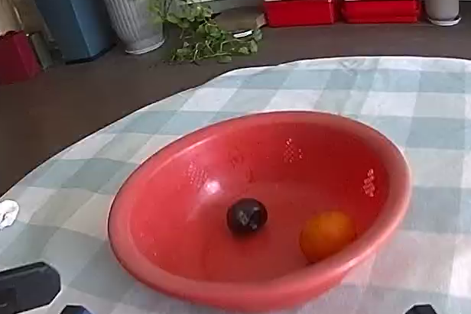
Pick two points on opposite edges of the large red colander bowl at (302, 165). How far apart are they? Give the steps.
True size ~ 18.5 cm
Opposite edges: (109, 237), (410, 188)
Size in pixels = sqrt((410 - 109)**2 + (237 - 188)**2) = 305 px
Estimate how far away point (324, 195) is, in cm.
35.4
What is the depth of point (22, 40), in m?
2.505
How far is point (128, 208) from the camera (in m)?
0.311
